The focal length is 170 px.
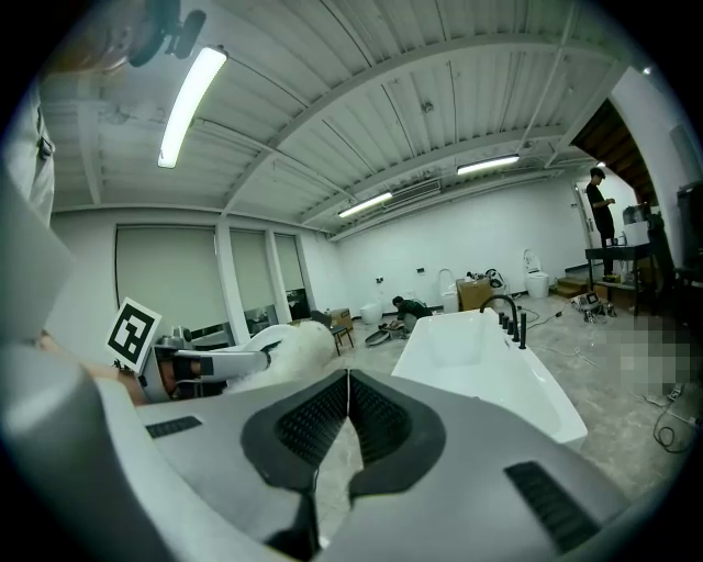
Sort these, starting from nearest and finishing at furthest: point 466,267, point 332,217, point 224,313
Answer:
point 224,313 < point 466,267 < point 332,217

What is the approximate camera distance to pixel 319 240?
4067 mm

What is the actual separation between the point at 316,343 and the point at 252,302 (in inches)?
111.61

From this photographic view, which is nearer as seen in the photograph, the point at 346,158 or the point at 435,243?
the point at 346,158

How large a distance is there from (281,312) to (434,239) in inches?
141.85

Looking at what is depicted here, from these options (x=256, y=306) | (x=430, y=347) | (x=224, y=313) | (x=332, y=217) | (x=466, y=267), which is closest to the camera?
(x=430, y=347)

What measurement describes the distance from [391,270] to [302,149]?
10.436 ft

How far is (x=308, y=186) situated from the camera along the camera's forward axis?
2412 millimetres

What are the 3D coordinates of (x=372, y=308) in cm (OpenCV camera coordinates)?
(52.9, 49.5, 391.9)

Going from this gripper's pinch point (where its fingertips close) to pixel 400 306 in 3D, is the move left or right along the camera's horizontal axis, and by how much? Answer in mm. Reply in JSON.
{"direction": "right", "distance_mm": 793}

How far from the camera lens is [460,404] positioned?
6.7 cm

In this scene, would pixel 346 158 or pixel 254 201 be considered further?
pixel 254 201

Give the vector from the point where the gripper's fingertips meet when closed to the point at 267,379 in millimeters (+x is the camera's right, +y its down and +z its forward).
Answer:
(-89, 52, 60)

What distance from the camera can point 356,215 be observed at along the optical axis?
387.5cm

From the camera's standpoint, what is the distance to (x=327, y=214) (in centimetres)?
357.6

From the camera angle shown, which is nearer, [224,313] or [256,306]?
[224,313]

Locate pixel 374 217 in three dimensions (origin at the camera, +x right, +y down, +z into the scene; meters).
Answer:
(0.557, -1.692, 3.773)

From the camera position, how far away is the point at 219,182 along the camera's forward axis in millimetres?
1651

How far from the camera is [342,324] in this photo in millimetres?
3414

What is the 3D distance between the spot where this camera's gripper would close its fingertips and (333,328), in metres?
2.53

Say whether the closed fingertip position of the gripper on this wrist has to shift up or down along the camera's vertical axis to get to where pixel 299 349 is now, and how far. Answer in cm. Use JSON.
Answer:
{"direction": "down", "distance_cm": 2.5}

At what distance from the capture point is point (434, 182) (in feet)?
8.87

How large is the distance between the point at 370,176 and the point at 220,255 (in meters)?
2.73

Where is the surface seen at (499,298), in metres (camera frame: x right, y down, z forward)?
(0.763, 0.049, 0.685)

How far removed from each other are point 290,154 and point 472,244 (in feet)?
12.29

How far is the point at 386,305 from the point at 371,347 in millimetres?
1888

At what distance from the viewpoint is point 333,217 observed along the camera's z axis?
3.78 meters
